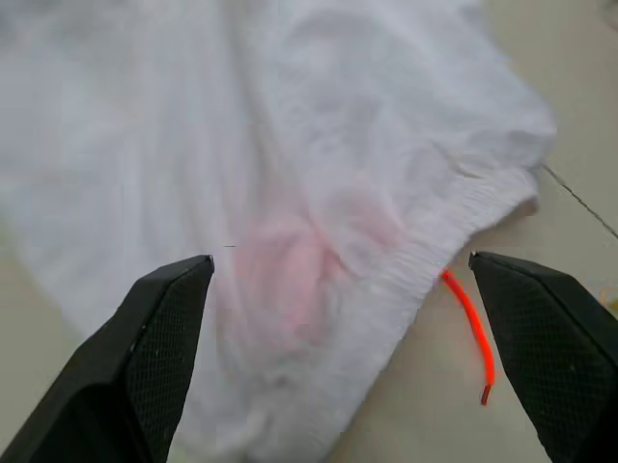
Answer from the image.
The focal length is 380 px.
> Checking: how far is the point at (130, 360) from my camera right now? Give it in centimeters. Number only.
5.8
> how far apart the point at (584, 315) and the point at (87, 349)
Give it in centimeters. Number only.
8.3
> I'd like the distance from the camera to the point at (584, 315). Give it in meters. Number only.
0.064
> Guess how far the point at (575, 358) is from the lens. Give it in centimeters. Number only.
6.2
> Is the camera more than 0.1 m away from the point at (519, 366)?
Nope
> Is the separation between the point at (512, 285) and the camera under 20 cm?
Yep
